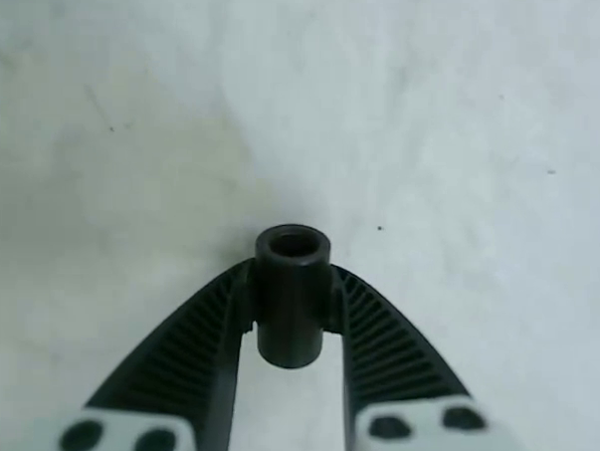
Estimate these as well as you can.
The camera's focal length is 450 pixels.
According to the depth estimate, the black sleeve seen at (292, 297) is 11.9 cm from the camera.
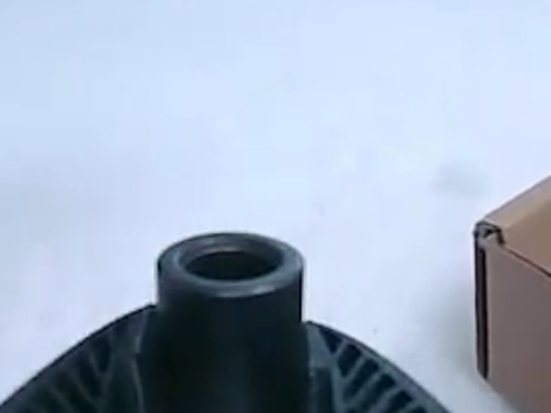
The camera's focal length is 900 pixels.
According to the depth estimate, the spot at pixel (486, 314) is 20.1 cm from the camera.
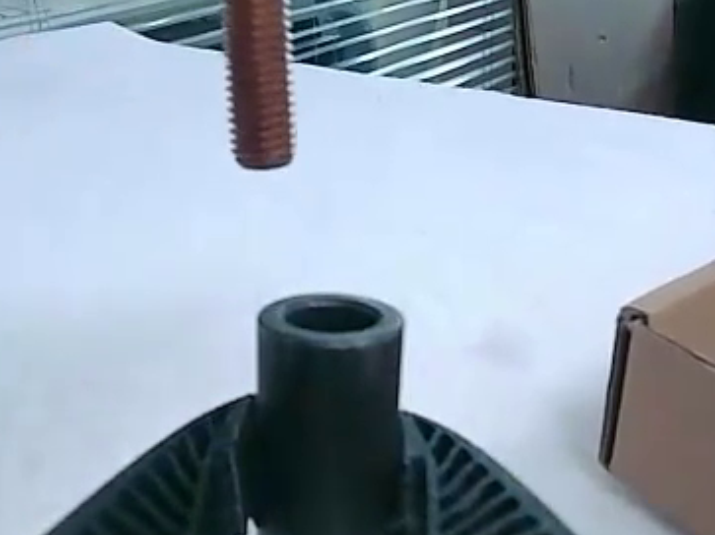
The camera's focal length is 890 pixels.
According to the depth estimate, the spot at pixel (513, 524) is 10.1 cm from the camera.
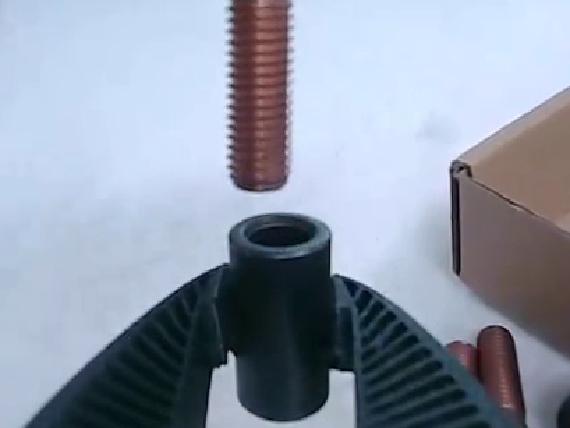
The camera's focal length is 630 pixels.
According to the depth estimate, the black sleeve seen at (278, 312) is 12.0 cm from the camera.
